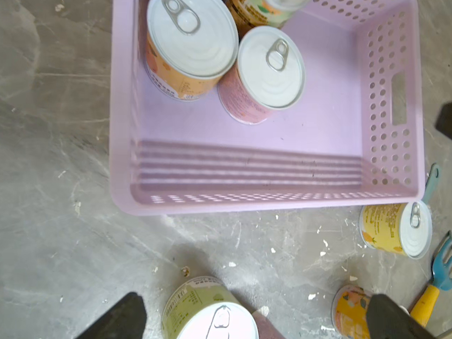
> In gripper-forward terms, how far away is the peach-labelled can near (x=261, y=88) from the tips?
171 mm
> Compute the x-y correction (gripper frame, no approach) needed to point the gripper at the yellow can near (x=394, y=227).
right: 189 mm, down: 112 mm
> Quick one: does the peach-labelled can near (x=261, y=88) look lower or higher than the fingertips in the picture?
higher
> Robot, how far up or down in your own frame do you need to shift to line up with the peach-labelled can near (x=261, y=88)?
up: 55 mm
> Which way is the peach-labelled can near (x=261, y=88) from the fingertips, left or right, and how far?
right: 9 mm
